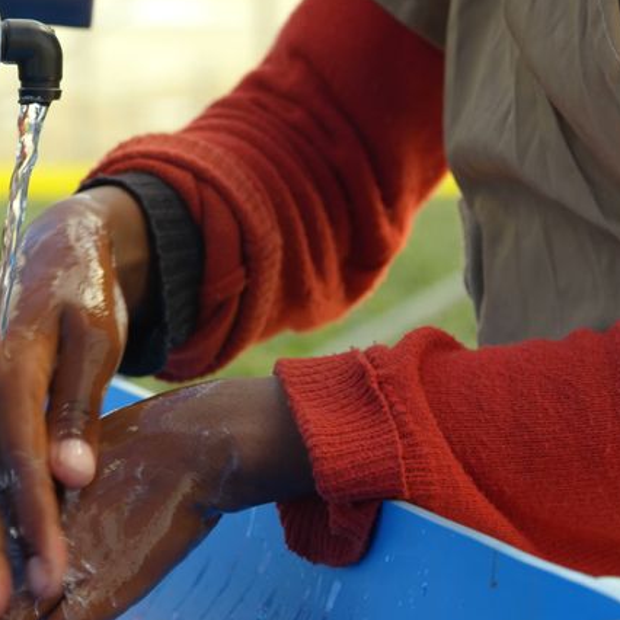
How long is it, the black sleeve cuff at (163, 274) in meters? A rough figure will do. Around 0.10 m long.
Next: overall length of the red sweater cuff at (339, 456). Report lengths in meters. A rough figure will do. Estimated 0.09 m.
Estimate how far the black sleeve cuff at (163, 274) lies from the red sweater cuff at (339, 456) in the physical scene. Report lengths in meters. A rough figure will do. I get 0.28 m.
